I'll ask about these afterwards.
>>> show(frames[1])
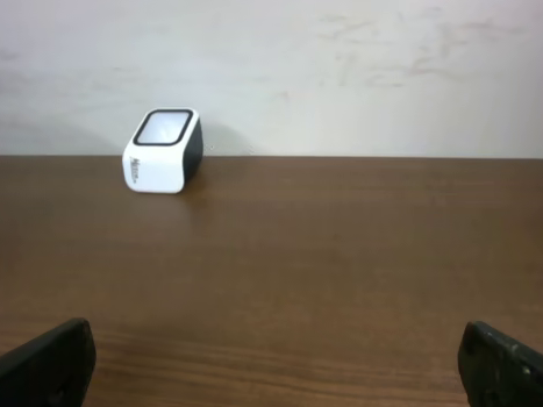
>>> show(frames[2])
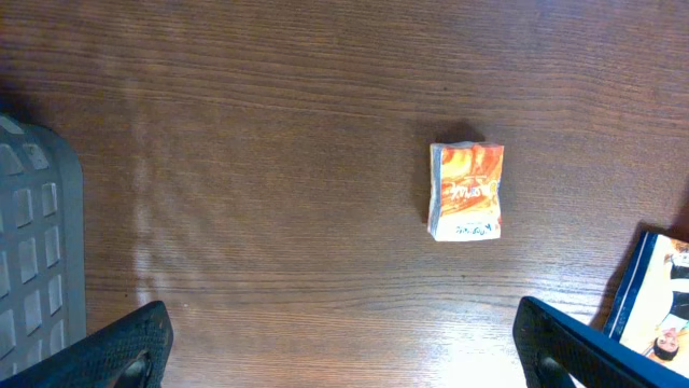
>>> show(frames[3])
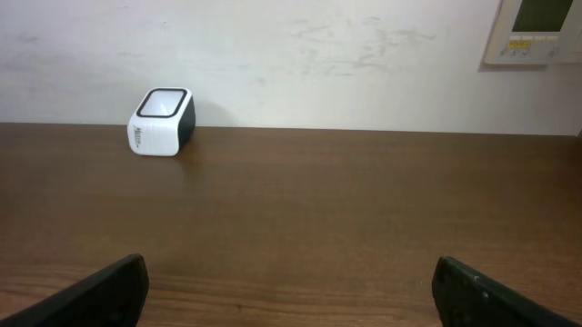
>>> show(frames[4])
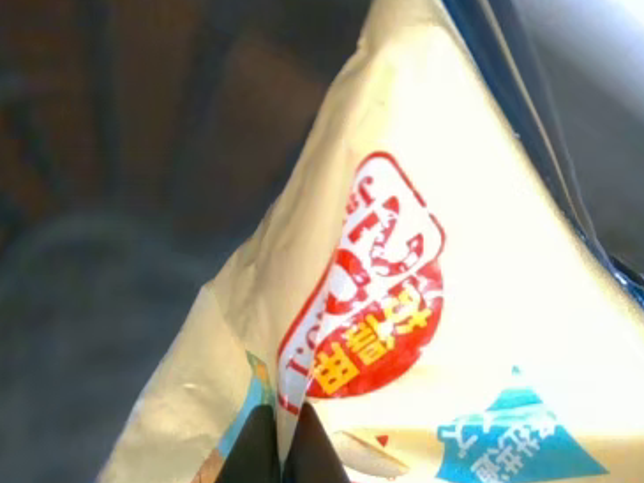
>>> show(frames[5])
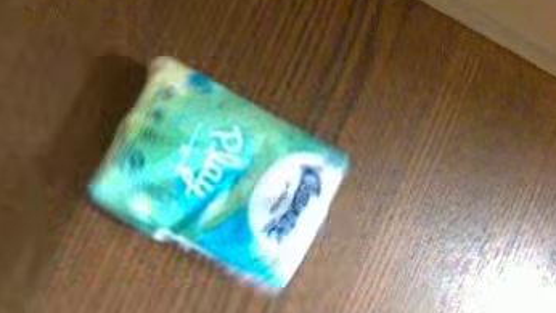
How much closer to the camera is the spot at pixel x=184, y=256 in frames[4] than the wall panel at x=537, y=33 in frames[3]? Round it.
20 centimetres
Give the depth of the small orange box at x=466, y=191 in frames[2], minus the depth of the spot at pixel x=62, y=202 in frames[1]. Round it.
-27 centimetres
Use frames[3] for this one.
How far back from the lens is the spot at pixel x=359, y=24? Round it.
53 centimetres
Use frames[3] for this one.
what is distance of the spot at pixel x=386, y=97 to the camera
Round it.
59 centimetres
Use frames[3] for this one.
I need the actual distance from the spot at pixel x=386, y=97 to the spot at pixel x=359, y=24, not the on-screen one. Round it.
15 centimetres
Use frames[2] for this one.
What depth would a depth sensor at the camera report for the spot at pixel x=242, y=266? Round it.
30 centimetres
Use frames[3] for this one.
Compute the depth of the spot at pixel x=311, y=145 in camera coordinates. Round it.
56 centimetres
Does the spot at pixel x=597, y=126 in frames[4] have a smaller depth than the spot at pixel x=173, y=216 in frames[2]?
no
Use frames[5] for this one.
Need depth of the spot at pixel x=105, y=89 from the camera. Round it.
20 centimetres
